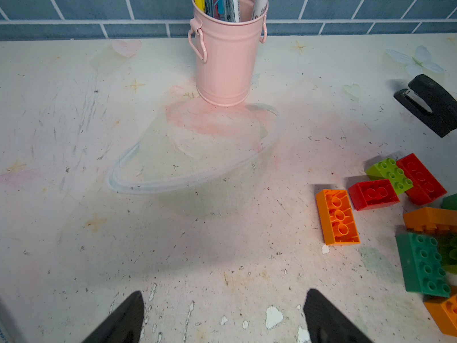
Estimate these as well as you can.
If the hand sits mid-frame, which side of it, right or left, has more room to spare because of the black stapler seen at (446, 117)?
left
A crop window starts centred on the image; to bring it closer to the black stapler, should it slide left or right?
right
